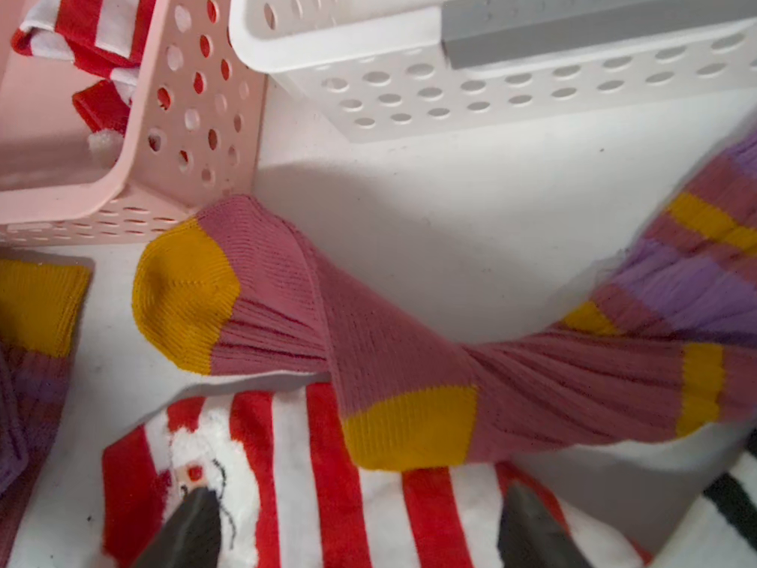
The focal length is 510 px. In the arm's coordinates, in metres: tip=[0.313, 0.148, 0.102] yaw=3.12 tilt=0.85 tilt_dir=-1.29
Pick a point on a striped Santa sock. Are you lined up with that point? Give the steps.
Striped Santa sock: at (318, 481)
Where the gripper would land if it went straight down: (432, 474)
Gap right in the picture: about -0.040 m
Gap up in the picture: about -0.004 m
Picture right, in the arm's axes = (cos(yaw), sin(yaw)) = (cos(3.12), sin(3.12)) = (-1.000, 0.022)
Picture up, in the arm's axes = (-sin(yaw), cos(yaw)) = (-0.022, -1.000)
Move = gap right * picture right + gap up * picture up = -0.040 * (-1.000, 0.022) + (-0.004) * (-0.022, -1.000) = (0.040, 0.003) m
Goal = tip + move = (0.313, 0.148) + (0.040, 0.003) = (0.353, 0.151) m
Length of the move = sqrt(0.040^2 + 0.003^2) = 0.040 m
Lined up (within 0.02 m)? 0.040 >= 0.02, so no
